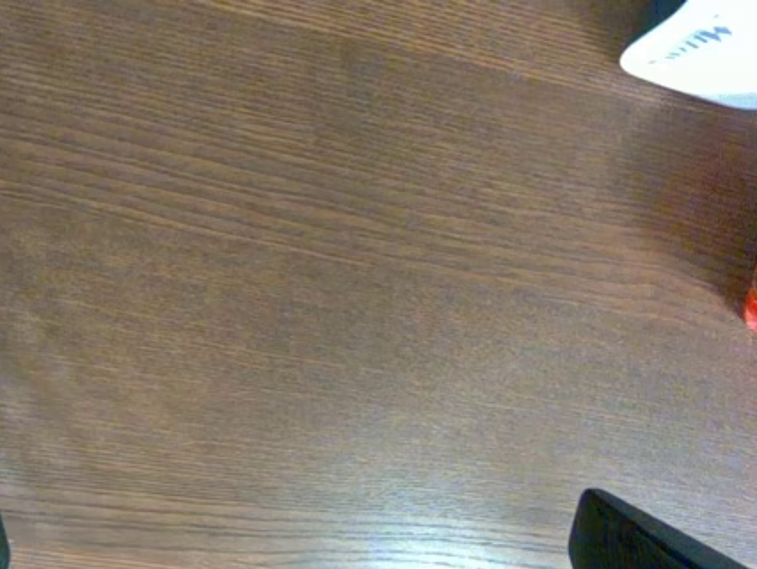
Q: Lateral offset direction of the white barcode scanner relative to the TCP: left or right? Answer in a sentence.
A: Relative to the end effector, the white barcode scanner falls on the right.
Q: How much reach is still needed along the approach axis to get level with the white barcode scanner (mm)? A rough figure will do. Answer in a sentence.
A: The forward distance from the fingertips along the tool axis to the white barcode scanner is 203 millimeters.
